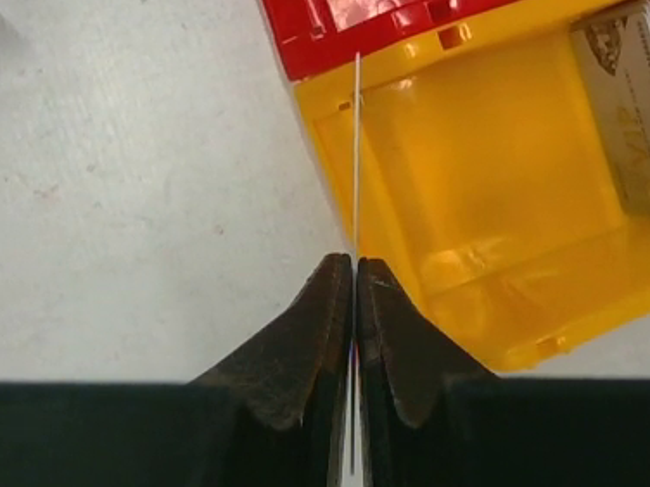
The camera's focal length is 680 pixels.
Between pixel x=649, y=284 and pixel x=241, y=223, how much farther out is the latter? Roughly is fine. 7 centimeters
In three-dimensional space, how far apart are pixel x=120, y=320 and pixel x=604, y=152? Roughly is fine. 23 centimeters
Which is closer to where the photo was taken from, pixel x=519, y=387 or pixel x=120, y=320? pixel x=519, y=387
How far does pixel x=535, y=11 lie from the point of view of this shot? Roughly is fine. 21 centimeters
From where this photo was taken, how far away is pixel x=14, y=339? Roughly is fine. 32 centimeters
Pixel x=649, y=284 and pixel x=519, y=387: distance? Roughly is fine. 23 centimeters
